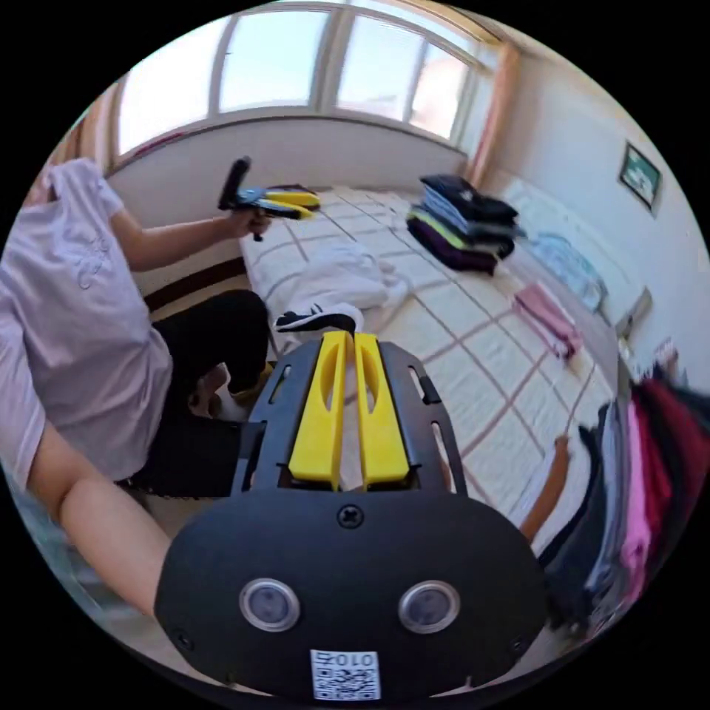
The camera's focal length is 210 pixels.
The offset in depth of the surface at (470, 301) relative to the surface at (316, 487) is 513mm.
The surface at (486, 216) and the surface at (220, 283) sit about 1778mm from each other.
Compared with the surface at (293, 410), the surface at (220, 283) is farther from the lens by 1326mm.
Straight-line distance, the surface at (401, 339) to the surface at (316, 487): 412mm.
Of the surface at (486, 216) and the surface at (401, 339), the one in front from the camera's view is the surface at (401, 339).
Seen from the camera, the surface at (271, 247) lies at a depth of 624mm.
The distance separating the surface at (293, 410) and the surface at (271, 247) is roughly 742mm.
